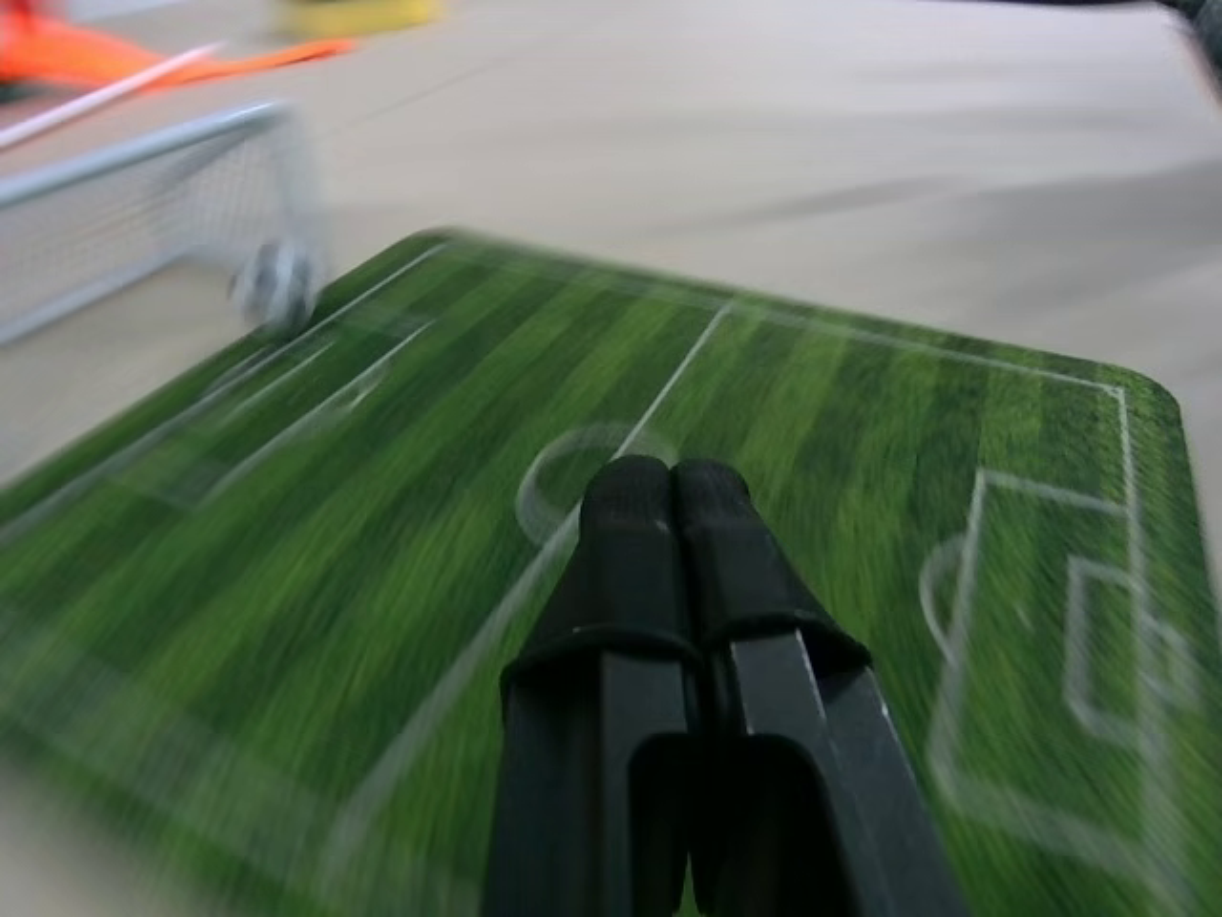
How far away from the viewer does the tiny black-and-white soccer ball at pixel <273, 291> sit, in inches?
Approximately 8.2 inches.
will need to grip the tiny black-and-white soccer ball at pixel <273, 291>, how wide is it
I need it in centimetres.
Approximately 2.3 centimetres.
